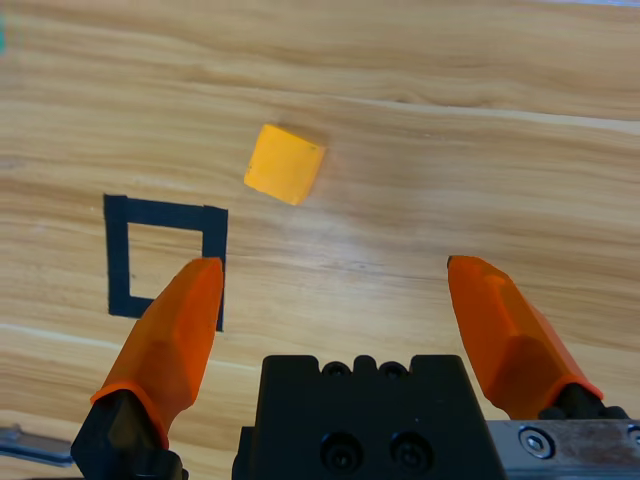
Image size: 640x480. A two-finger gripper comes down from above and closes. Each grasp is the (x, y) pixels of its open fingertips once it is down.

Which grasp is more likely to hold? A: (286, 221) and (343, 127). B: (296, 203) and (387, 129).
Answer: A

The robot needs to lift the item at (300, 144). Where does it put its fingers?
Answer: [[249, 146], [331, 181]]

